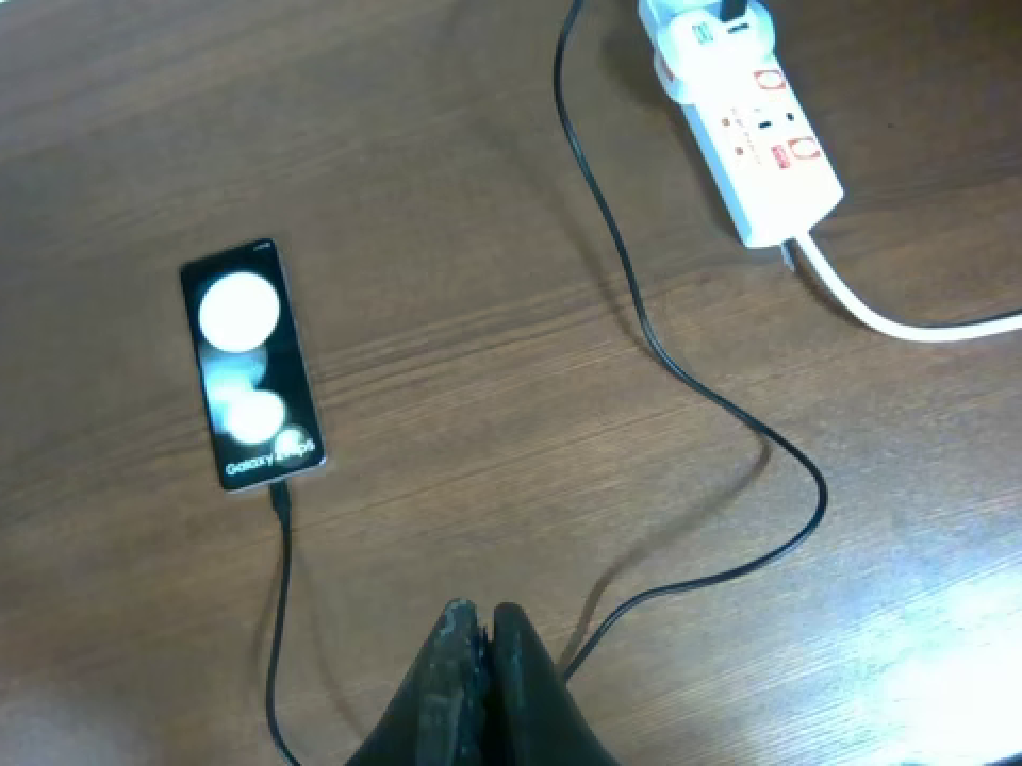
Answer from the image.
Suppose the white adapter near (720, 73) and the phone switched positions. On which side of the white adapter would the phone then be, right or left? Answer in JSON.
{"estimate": "right"}
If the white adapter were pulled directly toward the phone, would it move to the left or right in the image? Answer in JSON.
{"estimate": "left"}
